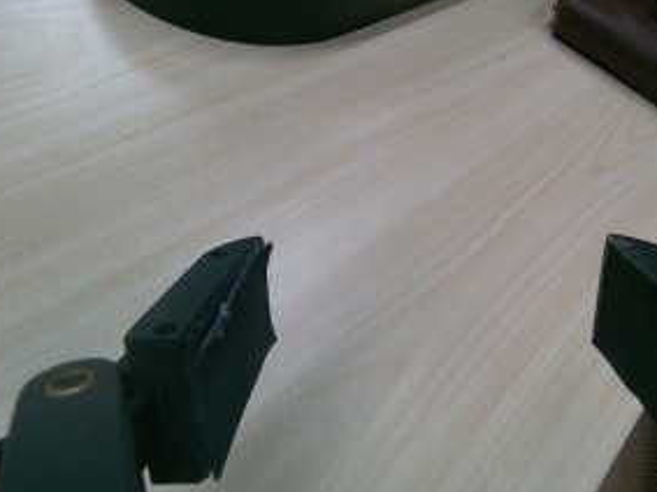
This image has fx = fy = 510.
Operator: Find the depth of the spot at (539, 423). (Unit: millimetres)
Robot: 159
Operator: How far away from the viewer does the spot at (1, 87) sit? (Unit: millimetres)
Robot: 187
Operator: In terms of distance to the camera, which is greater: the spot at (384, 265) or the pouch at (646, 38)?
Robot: pouch at (646, 38)
